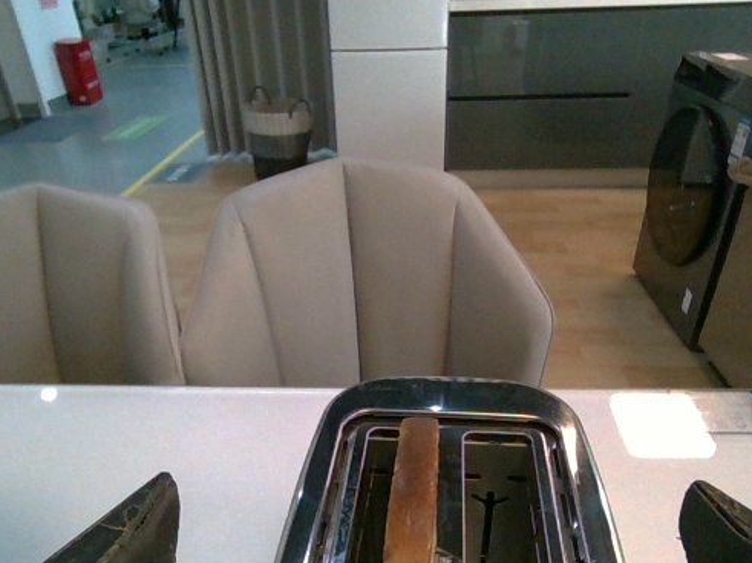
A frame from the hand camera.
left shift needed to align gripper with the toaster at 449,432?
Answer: No.
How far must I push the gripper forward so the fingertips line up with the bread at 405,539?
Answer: Approximately 9.7 cm.
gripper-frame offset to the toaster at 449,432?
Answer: Right by 3.1 cm, then down by 13.6 cm, then forward by 20.0 cm.
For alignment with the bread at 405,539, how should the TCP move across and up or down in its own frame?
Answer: Right by 0.2 cm, then down by 11.1 cm.
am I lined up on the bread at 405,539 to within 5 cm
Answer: No.
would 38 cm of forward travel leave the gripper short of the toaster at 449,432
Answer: No.
